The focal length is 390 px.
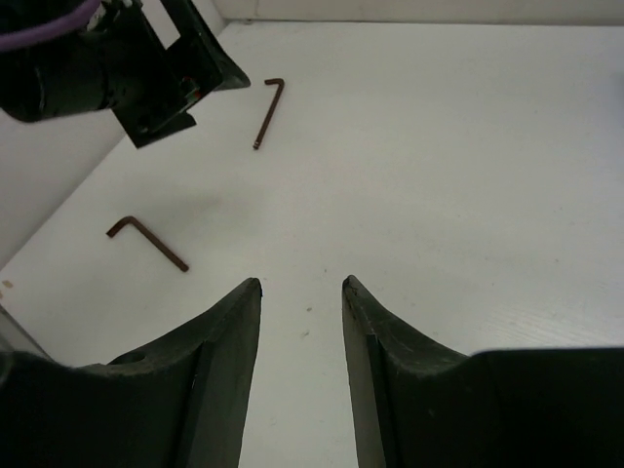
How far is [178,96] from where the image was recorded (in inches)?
12.89

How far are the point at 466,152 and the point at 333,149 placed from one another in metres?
0.168

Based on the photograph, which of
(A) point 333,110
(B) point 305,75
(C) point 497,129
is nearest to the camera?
(C) point 497,129

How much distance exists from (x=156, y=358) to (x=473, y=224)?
37.6 centimetres

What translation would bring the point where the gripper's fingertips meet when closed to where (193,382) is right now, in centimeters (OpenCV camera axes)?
(-1.6, 0.7, -8.0)

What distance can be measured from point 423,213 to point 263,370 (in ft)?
0.776

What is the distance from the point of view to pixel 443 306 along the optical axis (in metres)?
0.361

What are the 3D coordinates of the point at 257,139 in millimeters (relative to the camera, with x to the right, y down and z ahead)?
(-84, -144, 574)

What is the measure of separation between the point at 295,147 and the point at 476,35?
0.307 meters

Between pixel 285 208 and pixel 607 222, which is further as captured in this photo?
pixel 285 208

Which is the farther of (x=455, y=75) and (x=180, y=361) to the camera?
(x=455, y=75)

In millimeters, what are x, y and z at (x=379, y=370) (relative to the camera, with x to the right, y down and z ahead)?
(12, 23, 67)

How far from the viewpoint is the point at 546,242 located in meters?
0.361

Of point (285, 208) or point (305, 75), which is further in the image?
point (305, 75)

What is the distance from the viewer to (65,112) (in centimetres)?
26.1

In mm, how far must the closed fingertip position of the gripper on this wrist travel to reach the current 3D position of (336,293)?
260

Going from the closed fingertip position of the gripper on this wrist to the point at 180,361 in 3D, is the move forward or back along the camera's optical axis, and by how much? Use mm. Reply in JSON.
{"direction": "back", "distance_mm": 77}

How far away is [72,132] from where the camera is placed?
659mm

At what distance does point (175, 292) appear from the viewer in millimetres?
477

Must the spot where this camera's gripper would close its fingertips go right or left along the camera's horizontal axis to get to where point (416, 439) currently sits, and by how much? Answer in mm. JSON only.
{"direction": "right", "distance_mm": 20}

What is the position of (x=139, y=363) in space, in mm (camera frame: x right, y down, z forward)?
(-32, 23, 71)

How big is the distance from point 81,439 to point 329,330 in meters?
0.353

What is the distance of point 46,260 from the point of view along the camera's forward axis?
0.595 m

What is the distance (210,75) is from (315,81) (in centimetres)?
31.9

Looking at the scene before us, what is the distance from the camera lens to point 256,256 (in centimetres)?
46.5

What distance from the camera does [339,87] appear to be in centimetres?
58.7

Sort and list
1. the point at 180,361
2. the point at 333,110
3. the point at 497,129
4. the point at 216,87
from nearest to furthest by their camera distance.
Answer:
the point at 180,361 → the point at 216,87 → the point at 497,129 → the point at 333,110
